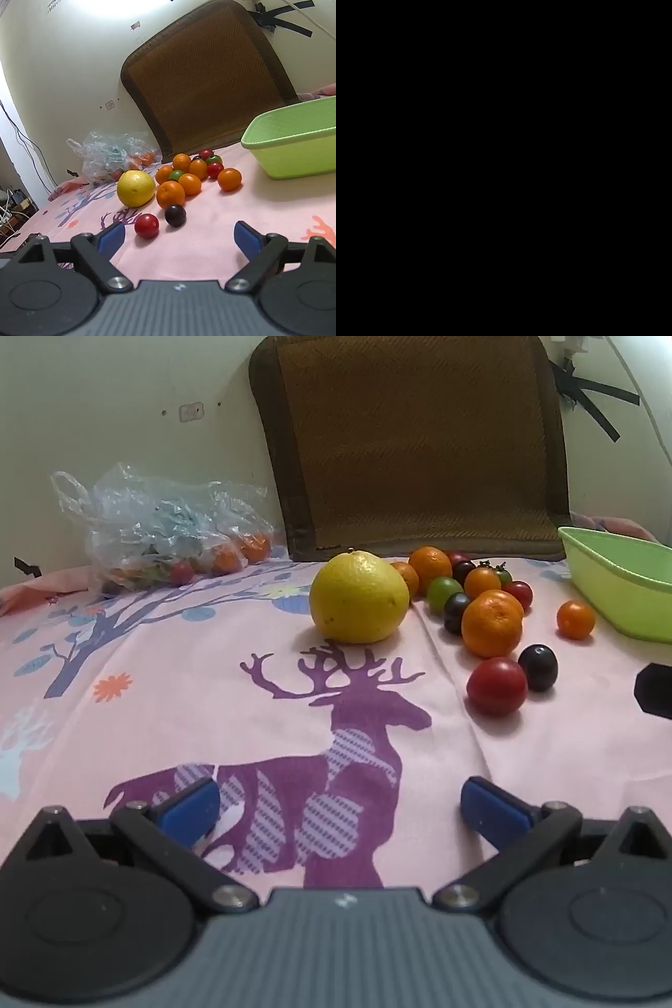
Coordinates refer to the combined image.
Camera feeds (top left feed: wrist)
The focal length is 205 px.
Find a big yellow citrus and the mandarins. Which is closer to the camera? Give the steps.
Big yellow citrus: pixel (136, 188), depth ≈ 31.1 cm
Mandarins: pixel (170, 194), depth ≈ 26.0 cm
Compare the depths: 26.0 < 31.1
Closer: mandarins
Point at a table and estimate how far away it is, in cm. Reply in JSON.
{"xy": [292, 213], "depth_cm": 16.5}
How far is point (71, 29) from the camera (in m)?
0.512
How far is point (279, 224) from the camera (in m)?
0.162
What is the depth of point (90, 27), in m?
0.492
